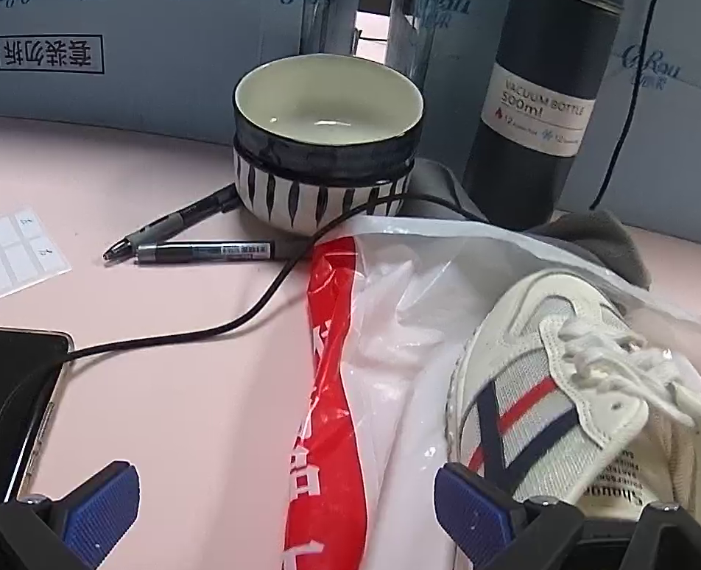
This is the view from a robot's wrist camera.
The point at 216,451 has a depth from the camera of 8 in.
The nearer to the camera, of the point at 669,128 and the point at 610,537, is the point at 610,537.
The z-distance from the camera to the point at 313,406 is 8 in.
